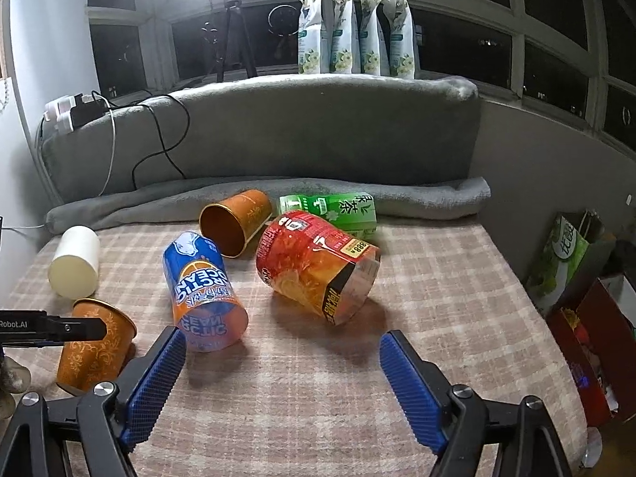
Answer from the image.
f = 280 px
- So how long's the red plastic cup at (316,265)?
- 11.3 centimetres
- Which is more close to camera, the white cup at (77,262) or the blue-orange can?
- the blue-orange can
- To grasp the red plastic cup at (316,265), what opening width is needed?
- 7.5 centimetres
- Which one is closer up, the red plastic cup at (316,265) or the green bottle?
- the red plastic cup
